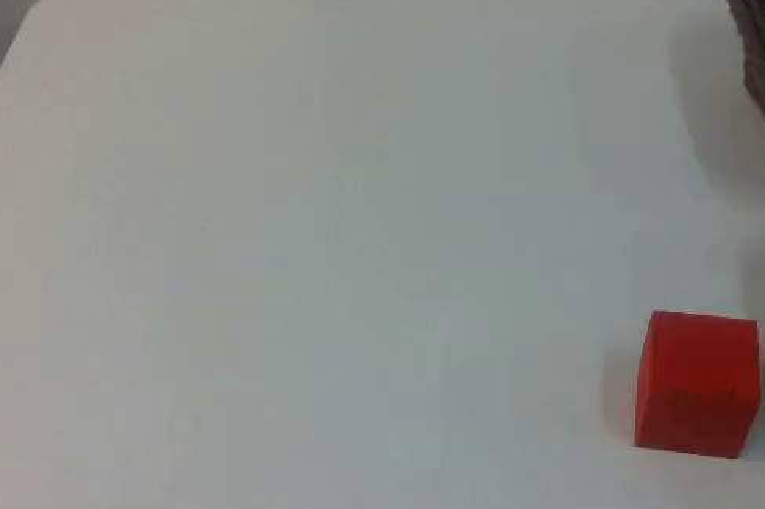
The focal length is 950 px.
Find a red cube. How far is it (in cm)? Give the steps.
Position in the image: (698, 383)
Opposite edges: (690, 454), (708, 314)
Span in pixels = √((708 − 690)² + (454 − 314)²) = 141 px
Physical span ≈ 6.7 cm
Depth = focal length × physical span ÷ span in pixels = 950 × 6.7 ÷ 141 = 45.1 cm
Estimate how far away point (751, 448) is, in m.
0.465
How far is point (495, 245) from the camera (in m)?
0.560
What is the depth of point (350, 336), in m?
0.516
